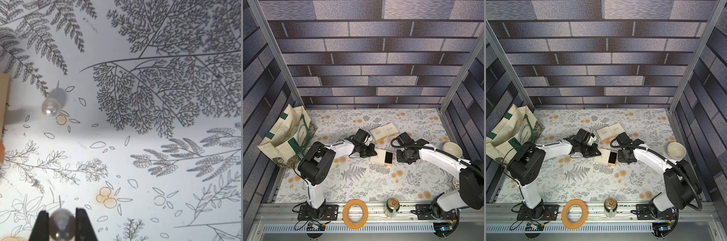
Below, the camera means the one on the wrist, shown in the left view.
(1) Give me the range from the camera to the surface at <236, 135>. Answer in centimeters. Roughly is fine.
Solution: 17 centimeters
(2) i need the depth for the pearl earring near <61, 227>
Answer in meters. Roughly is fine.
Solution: 0.08 meters
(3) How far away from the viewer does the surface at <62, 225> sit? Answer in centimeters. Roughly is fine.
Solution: 8 centimeters
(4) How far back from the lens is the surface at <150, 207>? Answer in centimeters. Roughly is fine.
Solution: 17 centimeters
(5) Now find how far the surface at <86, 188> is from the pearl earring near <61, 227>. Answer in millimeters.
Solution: 71 millimeters
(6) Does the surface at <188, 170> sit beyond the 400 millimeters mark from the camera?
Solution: No
